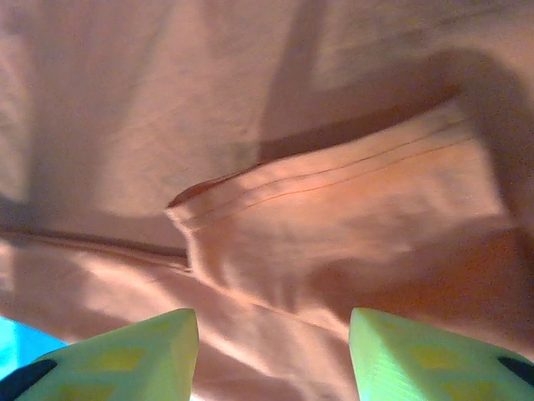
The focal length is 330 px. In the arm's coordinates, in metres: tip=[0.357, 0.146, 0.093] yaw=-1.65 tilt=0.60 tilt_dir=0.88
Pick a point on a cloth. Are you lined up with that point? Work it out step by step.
Cloth: pixel (335, 210)
Where the gripper would land, going straight down: (352, 254)
Offset right in the image ≈ -0.010 m
Offset up in the image ≈ 0.022 m
Image right, in the arm's axes = (cos(yaw), sin(yaw)) = (cos(-1.65), sin(-1.65)) = (-0.079, -0.997)
Image up, in the arm's axes = (-sin(yaw), cos(yaw)) = (0.997, -0.079)
Move = offset right × image right + offset up × image up = -0.010 × (-0.079, -0.997) + 0.022 × (0.997, -0.079) = (0.023, 0.008) m
Target = tip + move = (0.357, 0.146) + (0.023, 0.008) = (0.380, 0.154) m
Length of the move = √(0.023² + 0.008²) = 0.024 m
Lined up (within 0.02 m)? 0.024 ≥ 0.02, so no
